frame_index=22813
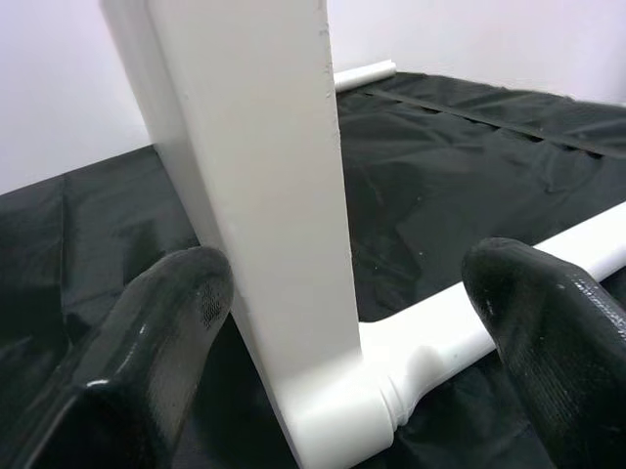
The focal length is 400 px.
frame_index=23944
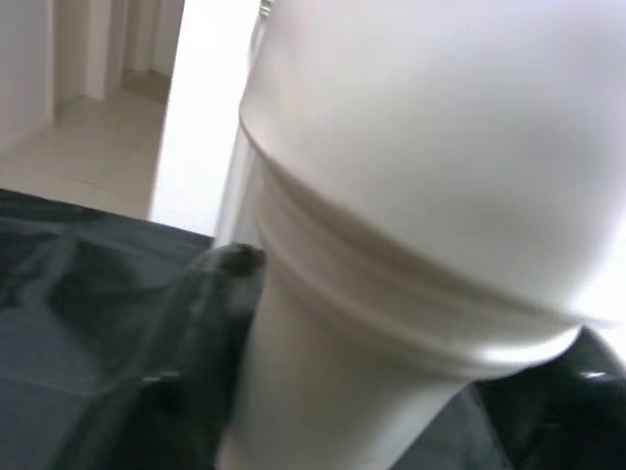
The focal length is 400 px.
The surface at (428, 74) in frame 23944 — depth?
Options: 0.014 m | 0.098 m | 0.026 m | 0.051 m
0.051 m
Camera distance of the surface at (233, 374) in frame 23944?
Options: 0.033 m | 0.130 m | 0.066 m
0.066 m
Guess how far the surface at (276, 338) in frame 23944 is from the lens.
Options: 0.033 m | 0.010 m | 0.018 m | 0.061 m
0.061 m
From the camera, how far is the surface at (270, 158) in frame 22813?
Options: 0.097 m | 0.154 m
0.097 m
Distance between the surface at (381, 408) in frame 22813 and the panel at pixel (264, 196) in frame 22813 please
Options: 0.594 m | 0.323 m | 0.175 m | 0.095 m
0.095 m
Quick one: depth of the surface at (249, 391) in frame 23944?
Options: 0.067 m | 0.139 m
0.067 m
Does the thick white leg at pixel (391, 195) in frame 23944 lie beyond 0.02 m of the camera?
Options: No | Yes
Yes
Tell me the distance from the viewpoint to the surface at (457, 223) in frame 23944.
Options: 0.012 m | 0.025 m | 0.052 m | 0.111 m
0.052 m
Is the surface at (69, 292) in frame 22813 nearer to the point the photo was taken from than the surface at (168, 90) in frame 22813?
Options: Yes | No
No
